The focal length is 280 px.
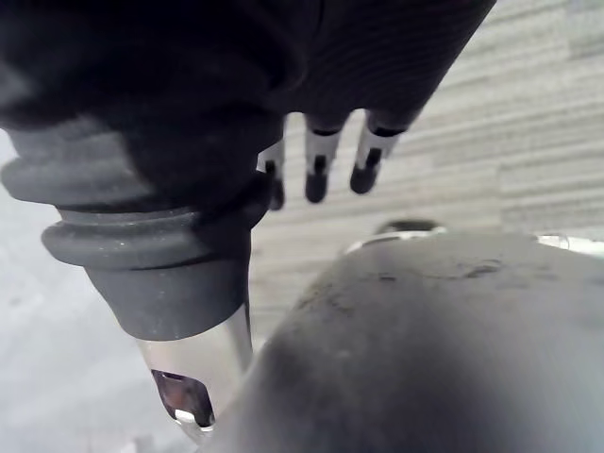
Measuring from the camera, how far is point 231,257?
0.227 feet

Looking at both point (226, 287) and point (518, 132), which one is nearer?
point (226, 287)

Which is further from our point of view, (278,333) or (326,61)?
(278,333)

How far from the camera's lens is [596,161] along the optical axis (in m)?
0.491

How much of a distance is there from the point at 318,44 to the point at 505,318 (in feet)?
0.418

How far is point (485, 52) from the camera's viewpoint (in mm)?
546

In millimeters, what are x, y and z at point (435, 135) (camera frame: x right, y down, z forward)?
(288, -208, 579)

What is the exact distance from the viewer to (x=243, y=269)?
0.076m

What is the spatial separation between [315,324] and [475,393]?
2.48 inches

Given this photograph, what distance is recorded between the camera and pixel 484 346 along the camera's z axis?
0.105m

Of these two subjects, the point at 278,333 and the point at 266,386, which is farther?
the point at 278,333

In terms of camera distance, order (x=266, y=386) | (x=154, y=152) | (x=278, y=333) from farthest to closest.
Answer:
(x=278, y=333) > (x=266, y=386) > (x=154, y=152)

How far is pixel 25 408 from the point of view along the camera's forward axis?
0.320 meters

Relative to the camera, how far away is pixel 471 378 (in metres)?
0.092

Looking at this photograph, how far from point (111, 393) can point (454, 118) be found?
0.763 meters

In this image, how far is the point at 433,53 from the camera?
7.7cm

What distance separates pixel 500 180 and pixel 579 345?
543mm

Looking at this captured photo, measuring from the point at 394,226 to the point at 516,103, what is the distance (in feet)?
1.031

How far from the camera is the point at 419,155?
0.590 m

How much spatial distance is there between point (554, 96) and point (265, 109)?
2.285ft

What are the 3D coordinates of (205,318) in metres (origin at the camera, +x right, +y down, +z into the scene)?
(-0.023, 0.021, 0.073)

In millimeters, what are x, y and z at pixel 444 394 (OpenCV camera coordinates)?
(47, 48, 88)

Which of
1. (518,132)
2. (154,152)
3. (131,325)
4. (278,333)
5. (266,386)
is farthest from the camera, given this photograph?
(518,132)
